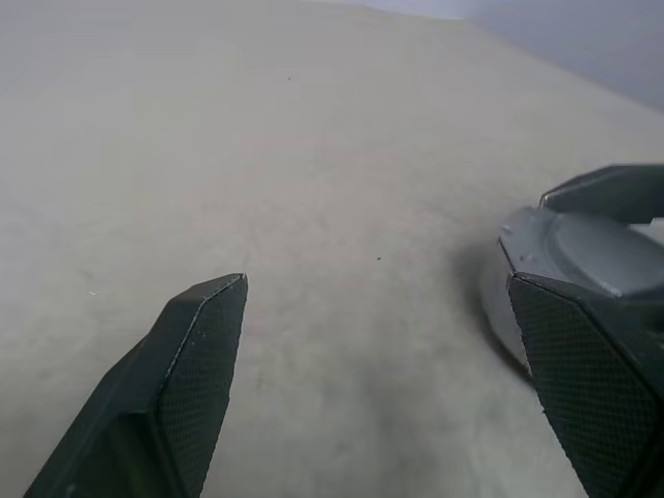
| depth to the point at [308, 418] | 5.0 inches. |
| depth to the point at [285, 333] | 5.9 inches. |
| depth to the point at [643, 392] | 2.3 inches. |
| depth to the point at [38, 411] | 4.5 inches. |
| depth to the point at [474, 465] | 5.0 inches. |
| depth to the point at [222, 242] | 7.0 inches. |
